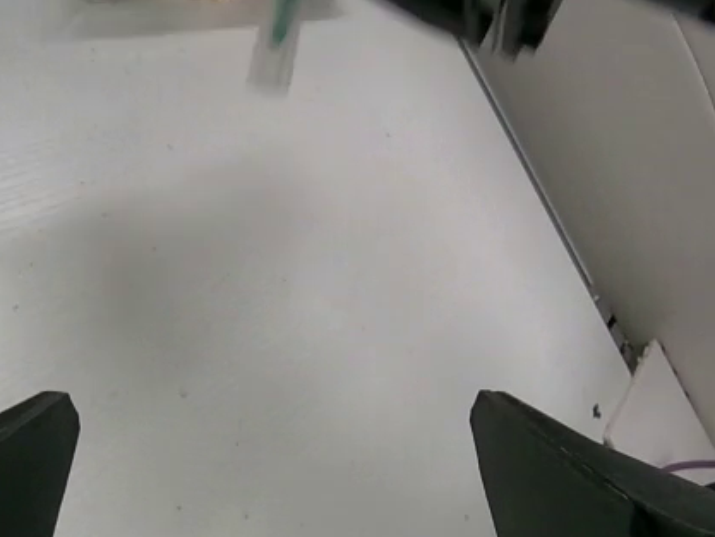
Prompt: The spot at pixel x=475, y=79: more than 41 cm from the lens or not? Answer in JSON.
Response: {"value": true}

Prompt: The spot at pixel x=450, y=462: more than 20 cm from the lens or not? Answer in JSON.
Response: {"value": true}

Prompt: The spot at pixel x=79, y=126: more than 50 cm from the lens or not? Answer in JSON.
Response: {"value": false}

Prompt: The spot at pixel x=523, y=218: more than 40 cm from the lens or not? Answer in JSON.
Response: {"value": true}

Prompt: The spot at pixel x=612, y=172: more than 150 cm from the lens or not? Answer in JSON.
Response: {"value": false}

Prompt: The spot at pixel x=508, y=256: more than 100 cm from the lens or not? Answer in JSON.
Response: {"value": false}

